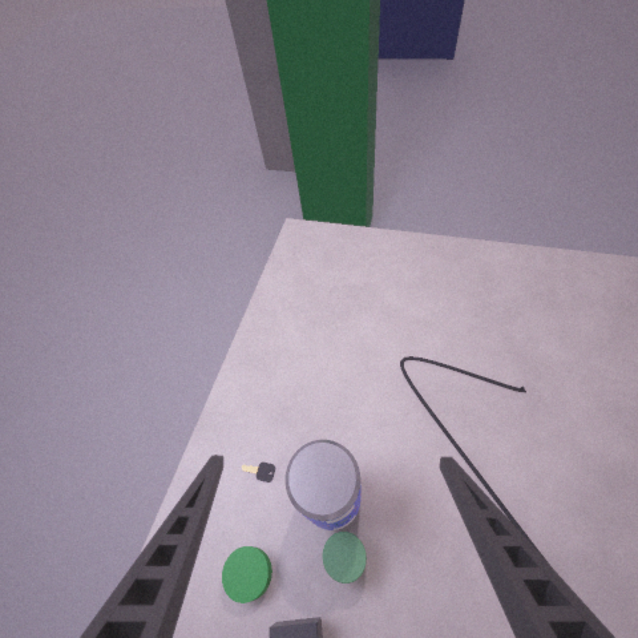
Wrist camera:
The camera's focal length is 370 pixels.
how much distance between gripper fingers and the key
Measure in millimetres.
330
How does the arm need to move the fingertips, in the gripper frame, to reach the cylinder @ (246,574)? Measure in millimetres. Count left and up and forward as positive.
(+73, -261, +158)
How far is the cylinder @ (344,557) displaced sideways from the gripper fingers? Measure in millimetres. Use signs: + is left.
-24
From the hand camera, give the can @ (324,484)'s vertical offset from the gripper centerline. Measure in millimetres. Use signs: + is up.
-134
remaining fingertip advance to the surface at (323,408)? Measure in millimetres.
301
lateral offset of the surface at (208,577) from the gripper fingers? Measure in millimetres. Use signs: + is left.
+117
Must the end effector translate rightward to align with the surface at (376,496)?
yes
